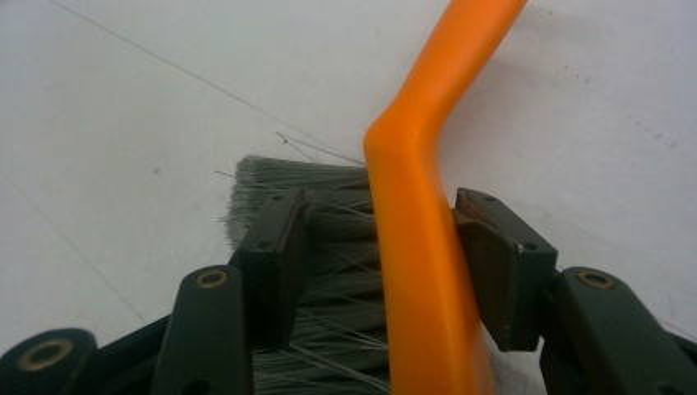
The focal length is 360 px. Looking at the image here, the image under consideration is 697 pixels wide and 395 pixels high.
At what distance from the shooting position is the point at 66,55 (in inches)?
8.03

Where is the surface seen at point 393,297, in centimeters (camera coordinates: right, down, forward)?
(1.0, 2.3, 8.2)

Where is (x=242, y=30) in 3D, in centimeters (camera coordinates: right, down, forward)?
(-5.4, -8.5, 18.2)

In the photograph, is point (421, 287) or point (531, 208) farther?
point (531, 208)

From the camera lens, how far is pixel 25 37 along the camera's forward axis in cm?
22.0

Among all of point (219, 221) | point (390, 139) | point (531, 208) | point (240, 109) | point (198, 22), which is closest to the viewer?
point (390, 139)

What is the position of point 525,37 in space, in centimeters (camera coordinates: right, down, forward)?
(7.3, -6.6, 14.7)

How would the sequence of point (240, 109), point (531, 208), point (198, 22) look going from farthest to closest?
point (198, 22) > point (240, 109) > point (531, 208)

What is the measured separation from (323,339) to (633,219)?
0.103 m

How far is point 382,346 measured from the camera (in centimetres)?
9.5

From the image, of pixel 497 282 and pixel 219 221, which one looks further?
pixel 219 221

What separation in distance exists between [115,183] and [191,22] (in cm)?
9.7

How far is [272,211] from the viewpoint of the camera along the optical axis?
8.7 centimetres

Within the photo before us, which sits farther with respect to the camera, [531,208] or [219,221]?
[219,221]

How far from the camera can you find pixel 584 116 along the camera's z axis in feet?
0.421

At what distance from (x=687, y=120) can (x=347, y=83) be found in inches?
4.84

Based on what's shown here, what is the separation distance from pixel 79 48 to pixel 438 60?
212 mm

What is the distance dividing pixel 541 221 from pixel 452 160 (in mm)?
36

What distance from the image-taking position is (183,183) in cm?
15.1

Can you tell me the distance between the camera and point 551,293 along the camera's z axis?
68 millimetres

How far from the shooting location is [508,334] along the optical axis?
7.1 centimetres

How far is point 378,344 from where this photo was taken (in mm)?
95
